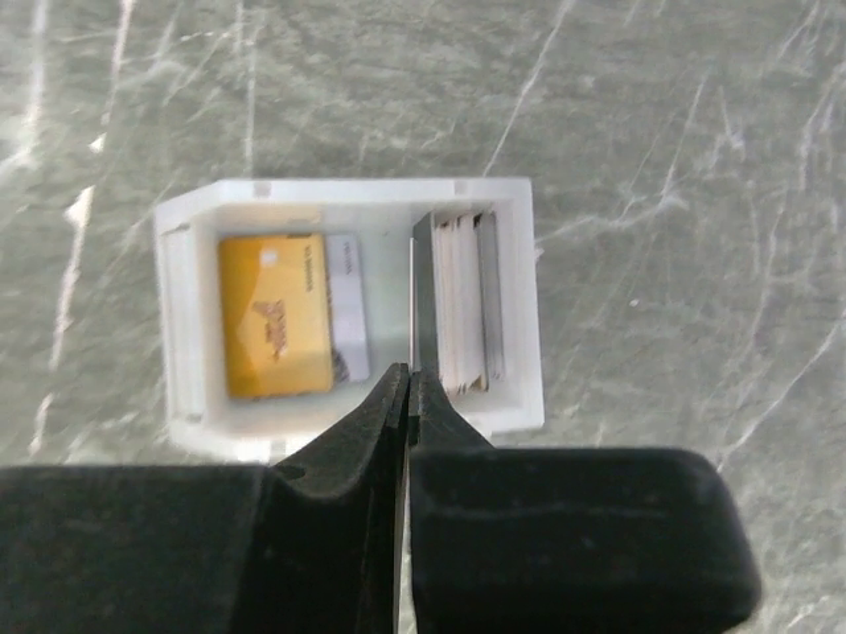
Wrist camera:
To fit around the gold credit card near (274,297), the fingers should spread 5.7 cm.
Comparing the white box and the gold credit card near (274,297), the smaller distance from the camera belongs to the white box.
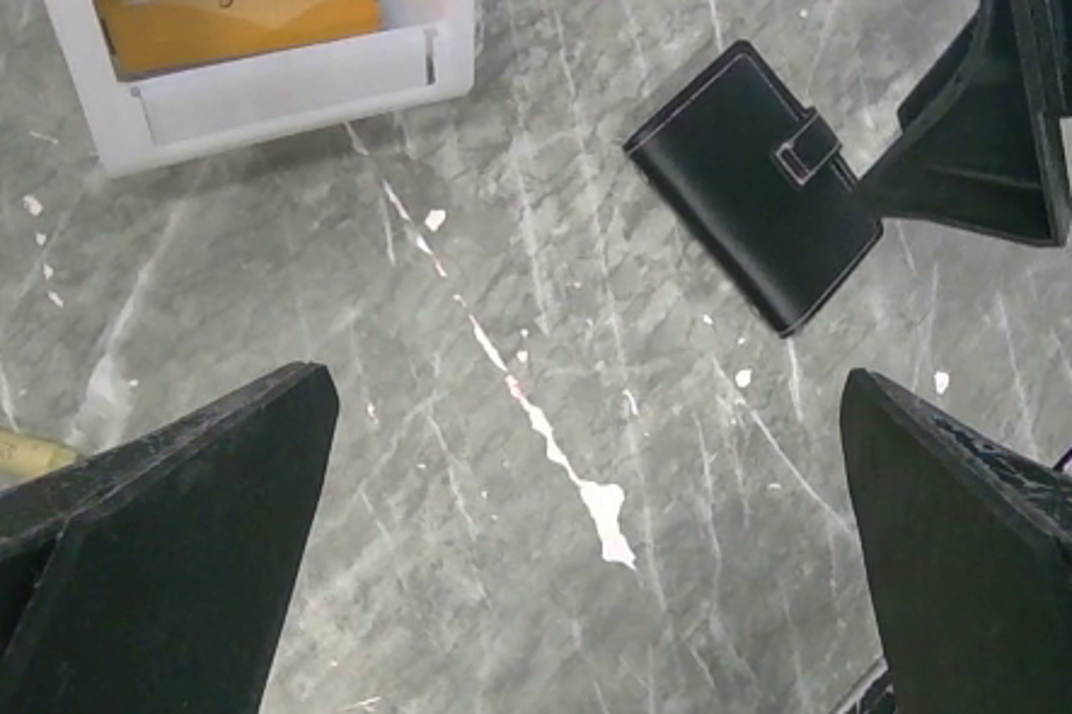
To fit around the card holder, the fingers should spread 10.5 cm.
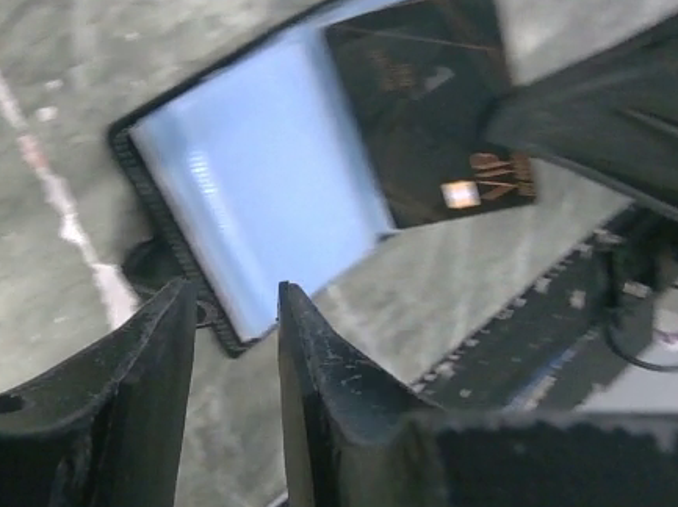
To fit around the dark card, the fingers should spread 4.9 cm.
